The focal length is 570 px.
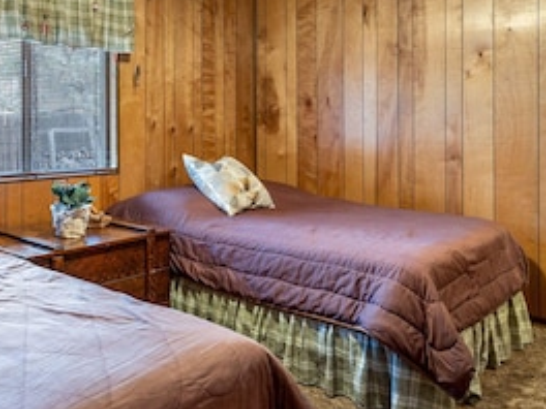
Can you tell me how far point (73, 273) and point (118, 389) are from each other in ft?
4.65

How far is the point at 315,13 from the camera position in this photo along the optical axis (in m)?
4.17

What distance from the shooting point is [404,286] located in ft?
8.08

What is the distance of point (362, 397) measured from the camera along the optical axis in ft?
8.51

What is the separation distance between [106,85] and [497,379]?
258cm

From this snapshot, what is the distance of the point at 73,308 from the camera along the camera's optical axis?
5.13 ft

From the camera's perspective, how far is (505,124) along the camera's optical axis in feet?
11.8

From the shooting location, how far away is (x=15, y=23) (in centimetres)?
271

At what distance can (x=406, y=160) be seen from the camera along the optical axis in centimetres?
397

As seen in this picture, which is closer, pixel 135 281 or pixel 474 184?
pixel 135 281

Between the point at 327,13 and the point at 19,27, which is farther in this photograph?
the point at 327,13

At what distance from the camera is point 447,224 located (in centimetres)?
321

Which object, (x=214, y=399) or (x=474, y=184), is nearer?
(x=214, y=399)

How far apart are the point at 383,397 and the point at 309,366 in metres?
0.34

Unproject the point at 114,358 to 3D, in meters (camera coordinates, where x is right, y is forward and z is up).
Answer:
(-0.36, 1.28, -0.34)

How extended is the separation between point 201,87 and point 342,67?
1015 mm

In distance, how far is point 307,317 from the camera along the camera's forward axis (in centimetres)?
273

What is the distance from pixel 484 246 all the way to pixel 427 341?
794mm

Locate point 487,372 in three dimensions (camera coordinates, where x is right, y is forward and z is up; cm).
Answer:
(95, 300, -75)

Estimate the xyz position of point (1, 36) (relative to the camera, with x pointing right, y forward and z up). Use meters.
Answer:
(-1.42, 2.66, 0.87)

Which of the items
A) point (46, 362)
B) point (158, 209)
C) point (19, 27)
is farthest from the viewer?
point (158, 209)

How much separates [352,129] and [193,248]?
5.42 feet

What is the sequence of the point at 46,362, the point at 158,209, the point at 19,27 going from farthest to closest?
the point at 158,209 > the point at 19,27 > the point at 46,362
